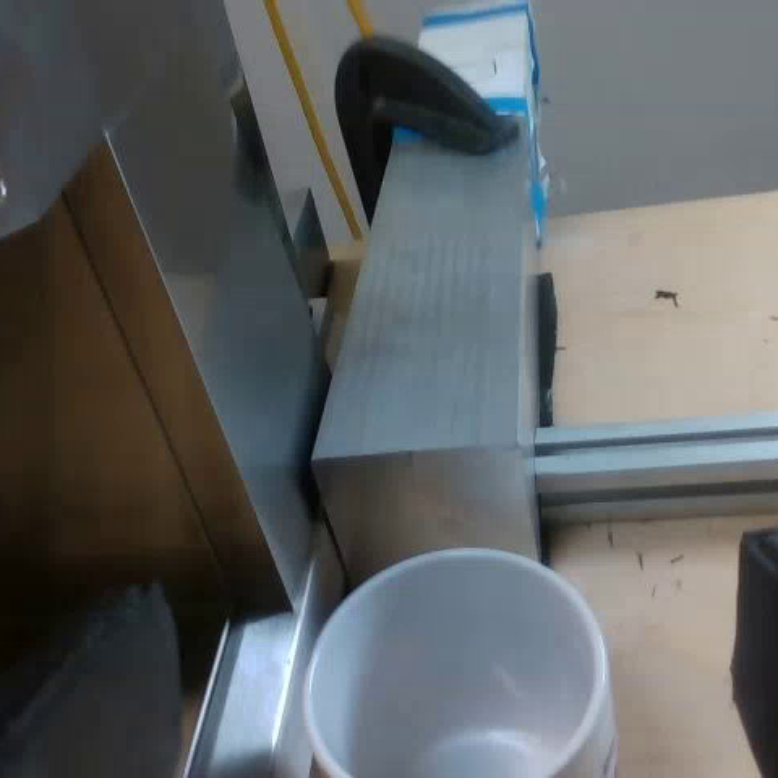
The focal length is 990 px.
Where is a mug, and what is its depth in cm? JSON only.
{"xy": [380, 649], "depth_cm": 29.7}
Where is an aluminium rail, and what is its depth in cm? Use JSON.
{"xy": [736, 454], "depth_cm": 39.8}
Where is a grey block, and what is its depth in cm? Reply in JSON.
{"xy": [436, 292], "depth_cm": 43.7}
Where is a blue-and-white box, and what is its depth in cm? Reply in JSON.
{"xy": [485, 49], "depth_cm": 63.6}
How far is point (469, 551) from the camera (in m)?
0.292
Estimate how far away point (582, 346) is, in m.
0.526
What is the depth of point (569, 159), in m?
1.080
